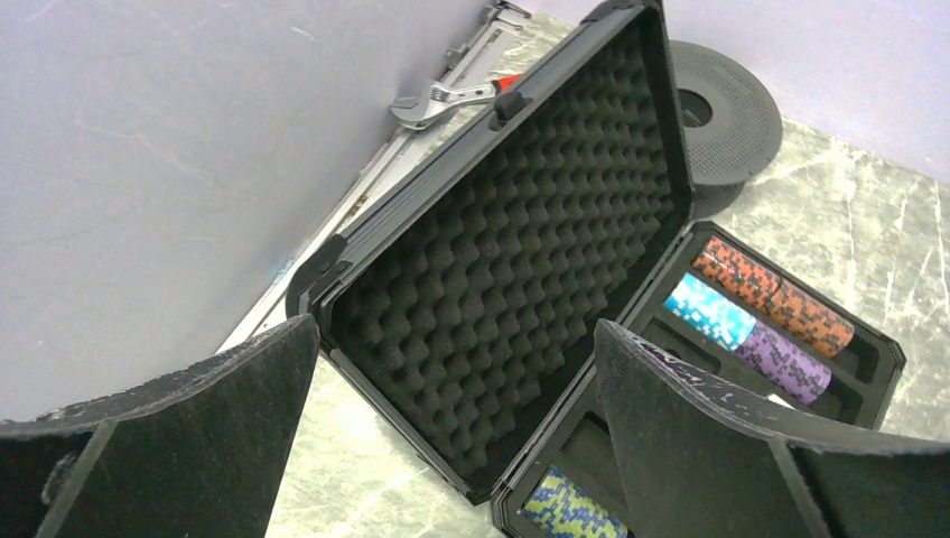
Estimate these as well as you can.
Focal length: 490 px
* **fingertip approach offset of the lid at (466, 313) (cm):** 10.0
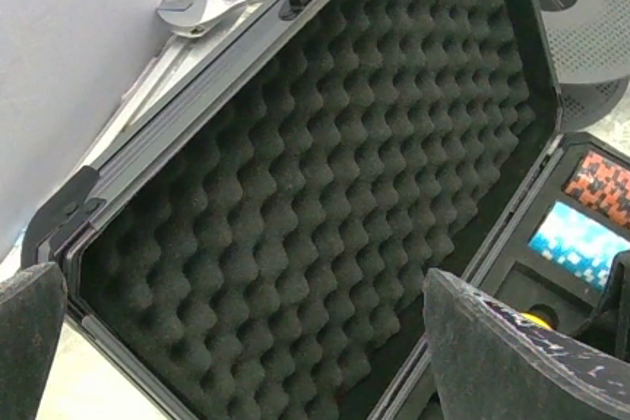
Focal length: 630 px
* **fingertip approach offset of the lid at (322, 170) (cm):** 14.2
